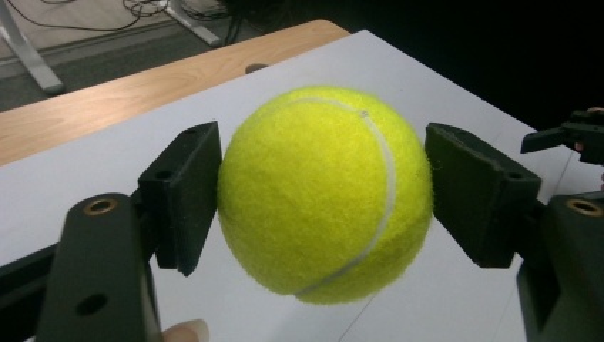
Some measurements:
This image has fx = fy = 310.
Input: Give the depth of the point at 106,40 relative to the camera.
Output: 160.8 cm
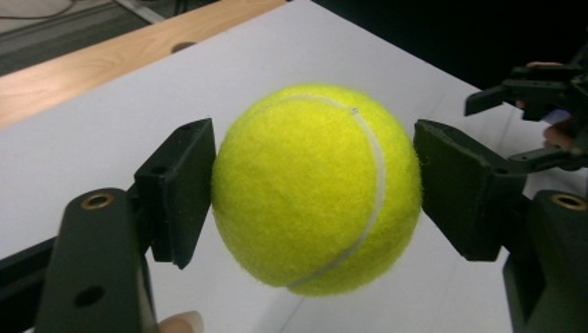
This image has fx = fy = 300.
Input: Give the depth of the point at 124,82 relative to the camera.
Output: 33.2 cm
